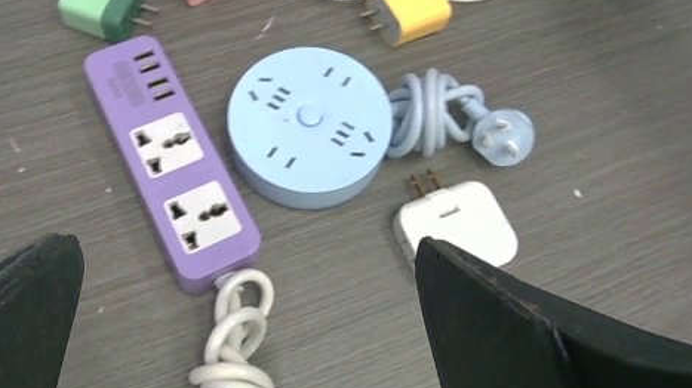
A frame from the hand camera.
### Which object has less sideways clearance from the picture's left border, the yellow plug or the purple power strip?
the purple power strip

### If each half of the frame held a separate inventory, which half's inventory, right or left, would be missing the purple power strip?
right

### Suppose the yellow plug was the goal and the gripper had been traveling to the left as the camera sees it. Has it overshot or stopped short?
overshot

